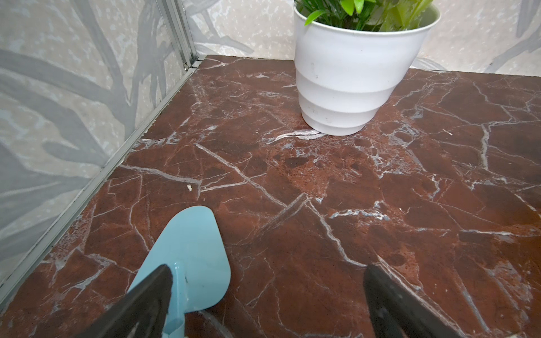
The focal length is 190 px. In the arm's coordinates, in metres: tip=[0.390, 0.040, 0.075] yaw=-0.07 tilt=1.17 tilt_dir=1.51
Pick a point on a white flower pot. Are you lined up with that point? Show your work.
White flower pot: at (348, 82)
Where the gripper would land if it went straight down: (271, 296)
Offset right in the picture ≈ 0.073 m
Offset up in the picture ≈ 0.144 m
Picture right, in the arm's axes = (cos(yaw), sin(yaw)) = (cos(-0.07), sin(-0.07)) = (0.998, -0.070)
Picture up, in the arm's axes = (-sin(yaw), cos(yaw)) = (0.070, 0.998)
Move = offset right × picture right + offset up × picture up = 0.073 × (0.998, -0.070) + 0.144 × (0.070, 0.998) = (0.083, 0.139) m
Target = tip + move = (0.390, 0.040) + (0.083, 0.139) = (0.473, 0.179) m
Distance to move = √(0.083² + 0.139²) = 0.162 m
Lined up (within 0.02 m)? 0.162 ≥ 0.02, so no
